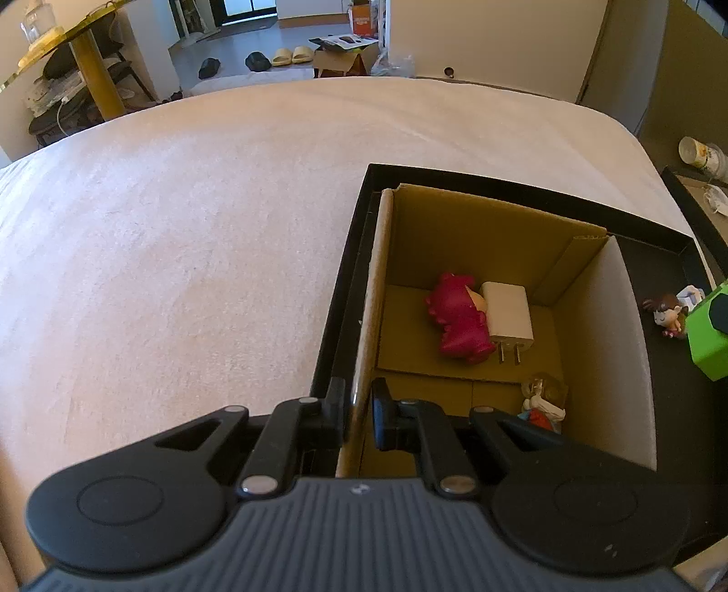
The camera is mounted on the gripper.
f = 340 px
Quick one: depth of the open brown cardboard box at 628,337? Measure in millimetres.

about 142 mm

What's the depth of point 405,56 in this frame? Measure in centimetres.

about 109 cm

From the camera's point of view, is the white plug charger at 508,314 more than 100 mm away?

yes

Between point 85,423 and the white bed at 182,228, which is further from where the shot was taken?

the white bed at 182,228

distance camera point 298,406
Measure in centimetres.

about 10 cm

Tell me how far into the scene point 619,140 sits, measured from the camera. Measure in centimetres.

about 36 cm

